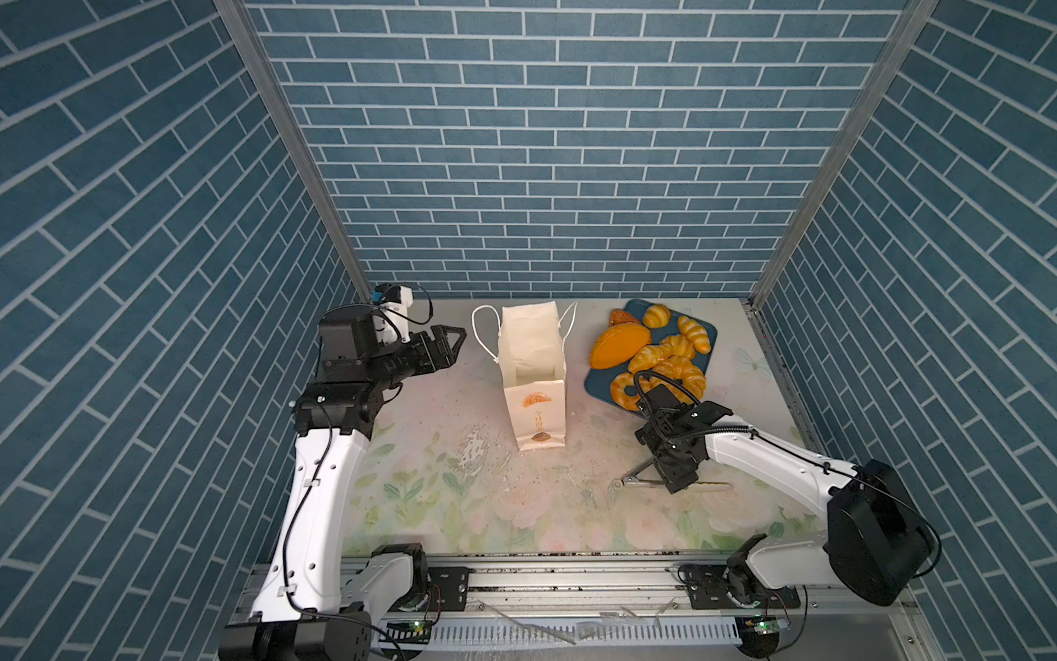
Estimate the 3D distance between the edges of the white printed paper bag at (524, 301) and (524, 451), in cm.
34.0
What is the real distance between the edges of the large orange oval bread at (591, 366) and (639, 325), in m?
0.170
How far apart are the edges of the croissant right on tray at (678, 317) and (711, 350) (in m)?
0.126
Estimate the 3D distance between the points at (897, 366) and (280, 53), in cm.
133.5
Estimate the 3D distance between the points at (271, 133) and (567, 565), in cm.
107.1
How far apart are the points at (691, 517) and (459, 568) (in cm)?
47.6
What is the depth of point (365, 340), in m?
0.529
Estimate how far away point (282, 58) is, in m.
0.792
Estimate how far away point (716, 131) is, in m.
0.898
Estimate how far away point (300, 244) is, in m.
0.946
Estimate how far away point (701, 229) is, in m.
1.091
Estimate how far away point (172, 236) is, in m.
0.611
